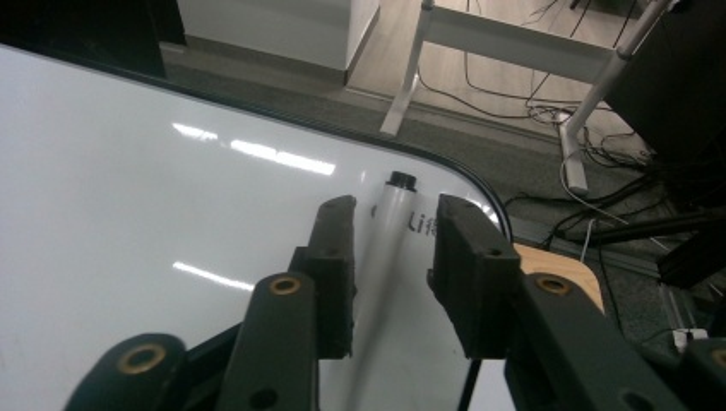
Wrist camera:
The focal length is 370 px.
Input: Compute the depth of point (x=329, y=165) in camera coordinates. Measure in mm.
Output: 121 millimeters
Input: What is the true 3D distance from point (x=680, y=74) to the white marker near (x=389, y=235), in mm?
Output: 1747 millimeters
Input: Tell me the distance between the camera and point (x=493, y=36). Measure in mm.
Output: 1464 millimeters
Input: Compare the depth of point (x=447, y=367) and point (x=271, y=65); which is closer to the camera?
Output: Point (x=447, y=367)
Input: Estimate depth: the white marker near (x=389, y=235). Measure in mm.
Output: 118 millimeters
Input: I'd like the distance from the camera to point (x=680, y=74). Measure in mm.
Output: 1343 millimeters
Input: Estimate how far point (x=351, y=139) lies from point (x=271, y=65) in the physical scene. Measure in mm.
Output: 1624 millimeters
Input: Which is further off, point (x=351, y=139) or point (x=574, y=201)?
Output: Point (x=574, y=201)
